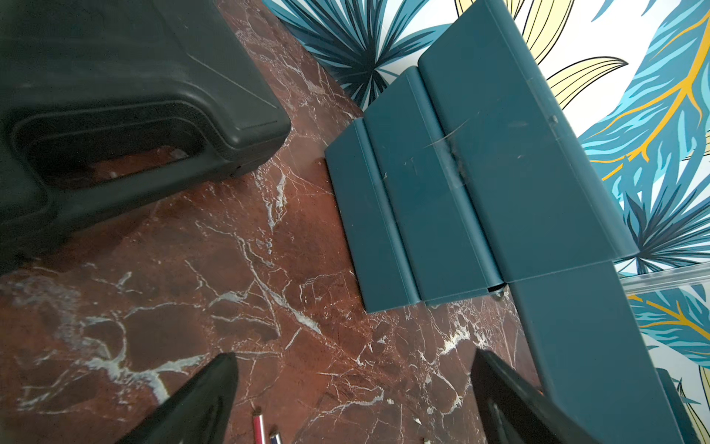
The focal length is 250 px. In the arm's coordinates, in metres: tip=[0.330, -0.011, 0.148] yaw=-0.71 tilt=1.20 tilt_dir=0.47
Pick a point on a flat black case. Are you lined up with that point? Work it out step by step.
Flat black case: at (114, 96)
Spot straight below the gripper: (221, 375)
Error right in the picture ≈ -0.112 m
Error up in the picture ≈ 0.120 m
Picture right, in the arm's axes = (cos(yaw), sin(yaw)) = (cos(-0.71), sin(-0.71)) = (0.758, -0.652)
Picture up, in the arm's axes = (-sin(yaw), cos(yaw)) = (0.652, 0.758)
Move = error right × picture right + error up × picture up = -0.112 × (0.758, -0.652) + 0.120 × (0.652, 0.758) = (-0.007, 0.164) m
Target = tip + move = (0.330, -0.011) + (-0.007, 0.164) = (0.323, 0.153) m
Distance to move = √((-0.007)² + 0.164²) = 0.164 m
Lined up (within 0.02 m)? 0.164 ≥ 0.02, so no
